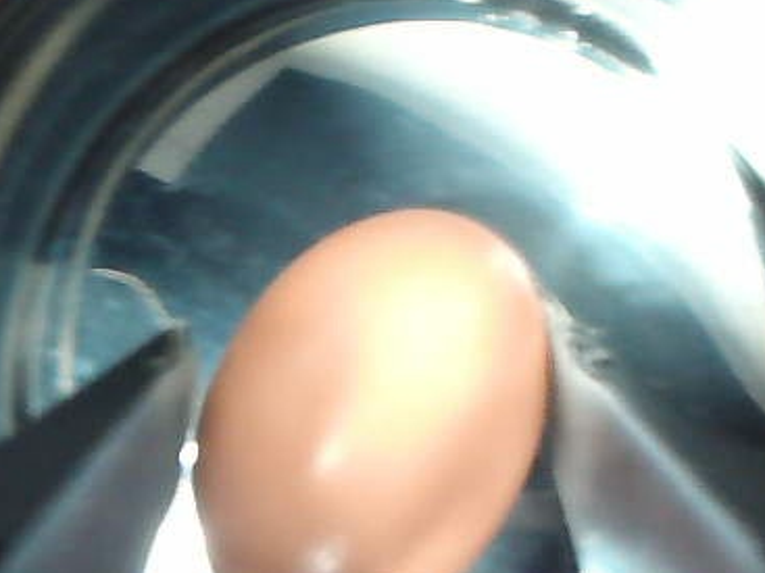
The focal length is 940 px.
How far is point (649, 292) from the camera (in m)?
0.170
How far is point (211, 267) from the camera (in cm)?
17.7
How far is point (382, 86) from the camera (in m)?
0.181
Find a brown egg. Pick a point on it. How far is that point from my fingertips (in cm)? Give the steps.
Where the fingertips would meet: pixel (374, 347), depth ≈ 13.4 cm
Brown egg: pixel (369, 434), depth ≈ 10.4 cm
Ahead = object depth - fingertip depth = 10.4 - 13.4 = -3.0 cm
Right of the fingertips ≈ 0.0 cm
Down from the fingertips ≈ 0.4 cm
Straight-line distance = sqrt(ahead^2 + right^2 + down^2) = sqrt((-3.0)^2 + 0.0^2 + 0.4^2) = 3.0 cm
